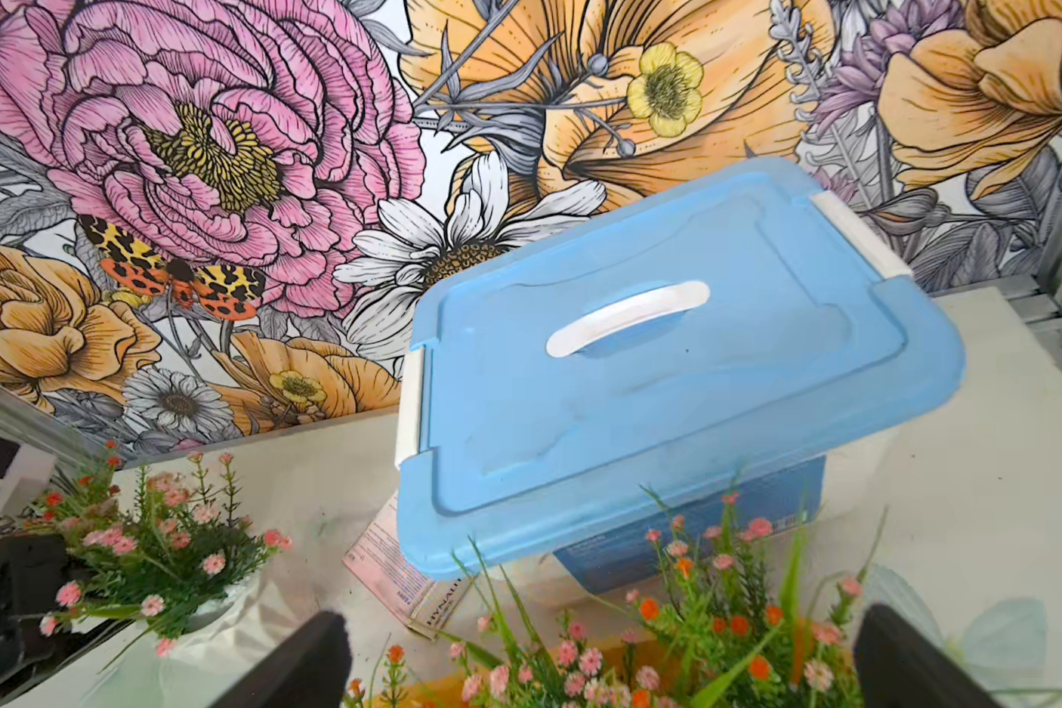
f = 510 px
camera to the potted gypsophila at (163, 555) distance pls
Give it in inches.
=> 12.8in
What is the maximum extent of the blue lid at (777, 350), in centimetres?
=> 32.2cm
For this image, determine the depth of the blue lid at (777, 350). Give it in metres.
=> 0.285m
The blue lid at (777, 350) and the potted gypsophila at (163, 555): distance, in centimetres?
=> 40.0cm
